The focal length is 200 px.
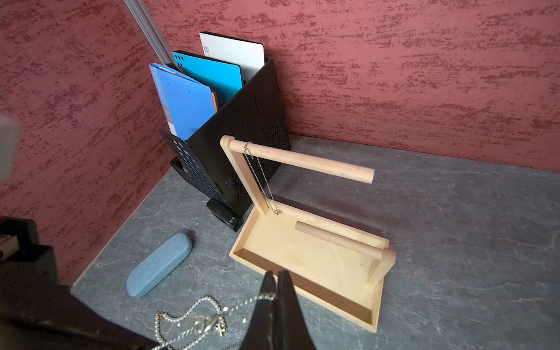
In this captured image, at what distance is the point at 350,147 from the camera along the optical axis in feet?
1.93

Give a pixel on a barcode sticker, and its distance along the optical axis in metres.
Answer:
(206, 48), 0.522 metres

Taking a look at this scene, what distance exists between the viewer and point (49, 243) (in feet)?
1.66

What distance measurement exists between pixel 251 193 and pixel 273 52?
0.34m

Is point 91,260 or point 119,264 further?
point 91,260

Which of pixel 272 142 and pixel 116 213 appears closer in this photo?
pixel 272 142

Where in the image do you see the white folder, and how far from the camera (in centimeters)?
(242, 53), 44.0 centimeters

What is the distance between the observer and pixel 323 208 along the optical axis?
0.49 meters

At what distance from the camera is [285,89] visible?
1.872 ft

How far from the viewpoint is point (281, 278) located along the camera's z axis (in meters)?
0.09

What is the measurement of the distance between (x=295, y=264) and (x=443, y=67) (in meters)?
0.47

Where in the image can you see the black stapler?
[225,217]

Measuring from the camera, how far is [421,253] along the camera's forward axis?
39.5cm

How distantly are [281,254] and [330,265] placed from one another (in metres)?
0.11

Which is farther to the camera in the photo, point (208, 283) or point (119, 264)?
point (119, 264)

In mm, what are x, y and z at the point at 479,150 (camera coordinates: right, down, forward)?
(486, -45, 468)

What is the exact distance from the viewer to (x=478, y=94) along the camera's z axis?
0.39 m

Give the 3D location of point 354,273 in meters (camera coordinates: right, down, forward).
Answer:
(0.157, 0.193, 0.396)

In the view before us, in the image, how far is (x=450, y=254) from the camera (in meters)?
0.38

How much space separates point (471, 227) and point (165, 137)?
24.89 inches
